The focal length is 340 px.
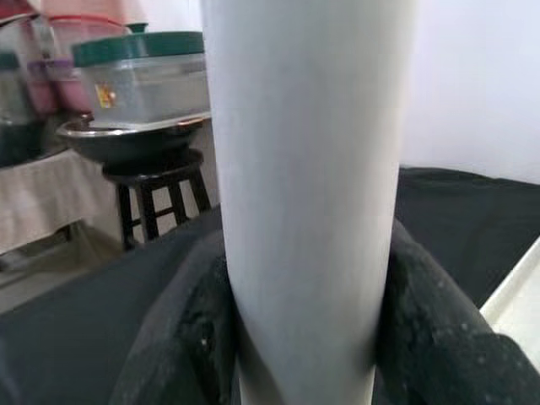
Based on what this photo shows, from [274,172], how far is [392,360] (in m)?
0.045

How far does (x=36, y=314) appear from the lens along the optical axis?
29.9cm

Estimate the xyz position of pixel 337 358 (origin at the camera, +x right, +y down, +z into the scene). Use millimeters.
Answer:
(13, 31, 66)

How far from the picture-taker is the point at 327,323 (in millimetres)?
62

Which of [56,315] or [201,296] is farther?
[56,315]

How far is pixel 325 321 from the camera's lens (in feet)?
0.202

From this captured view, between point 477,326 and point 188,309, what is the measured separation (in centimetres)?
5.0

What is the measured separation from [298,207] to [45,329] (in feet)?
1.039

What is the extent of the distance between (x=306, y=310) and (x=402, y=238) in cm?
2.7

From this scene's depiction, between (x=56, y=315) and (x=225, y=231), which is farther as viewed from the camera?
(x=56, y=315)

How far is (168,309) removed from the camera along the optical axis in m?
0.062

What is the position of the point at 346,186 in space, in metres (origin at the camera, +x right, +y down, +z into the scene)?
(0.013, -0.001, 0.055)

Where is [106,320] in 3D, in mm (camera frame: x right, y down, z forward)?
(-136, 105, 286)

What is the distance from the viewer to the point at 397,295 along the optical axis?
0.209ft

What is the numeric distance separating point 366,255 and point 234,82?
3.7cm

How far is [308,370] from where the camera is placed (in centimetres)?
6.6

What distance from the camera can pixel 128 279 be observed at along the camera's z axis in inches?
12.85

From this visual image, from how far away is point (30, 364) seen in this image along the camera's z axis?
0.837 feet

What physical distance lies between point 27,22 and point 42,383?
1027 mm

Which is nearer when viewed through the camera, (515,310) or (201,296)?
(201,296)

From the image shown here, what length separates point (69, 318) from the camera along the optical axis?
292 millimetres
